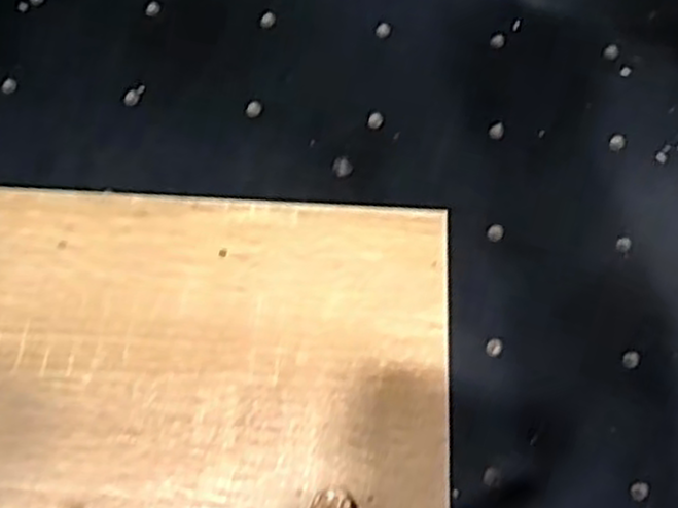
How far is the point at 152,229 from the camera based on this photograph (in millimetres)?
494

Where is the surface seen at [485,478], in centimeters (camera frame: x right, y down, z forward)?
(8.3, 12.6, 45.6)

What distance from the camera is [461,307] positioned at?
0.495 m

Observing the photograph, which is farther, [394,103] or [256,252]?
[394,103]

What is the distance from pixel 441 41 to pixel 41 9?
288 millimetres

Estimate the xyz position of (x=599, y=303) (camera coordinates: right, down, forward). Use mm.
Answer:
(162, 31, 494)

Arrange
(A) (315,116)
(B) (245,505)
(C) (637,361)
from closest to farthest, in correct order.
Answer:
(B) (245,505) < (C) (637,361) < (A) (315,116)

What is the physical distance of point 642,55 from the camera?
0.563 metres

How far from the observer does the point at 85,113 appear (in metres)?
0.542

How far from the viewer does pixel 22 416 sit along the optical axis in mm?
454

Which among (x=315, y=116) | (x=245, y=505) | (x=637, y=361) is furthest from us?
(x=315, y=116)

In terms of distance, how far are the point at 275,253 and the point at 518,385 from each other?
16.6 cm

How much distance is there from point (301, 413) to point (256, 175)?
0.530 feet

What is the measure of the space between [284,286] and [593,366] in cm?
19.2

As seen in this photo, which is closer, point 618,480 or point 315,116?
point 618,480

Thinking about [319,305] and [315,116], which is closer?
[319,305]

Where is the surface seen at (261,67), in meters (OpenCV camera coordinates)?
(-0.054, -0.131, 0.562)

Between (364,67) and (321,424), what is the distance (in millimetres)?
252

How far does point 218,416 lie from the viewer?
454 millimetres

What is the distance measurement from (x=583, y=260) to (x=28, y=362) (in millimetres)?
338

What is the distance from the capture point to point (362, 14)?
1.889 ft

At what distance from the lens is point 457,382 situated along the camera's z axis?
0.478 metres

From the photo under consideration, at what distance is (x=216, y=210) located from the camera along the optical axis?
50.2 cm
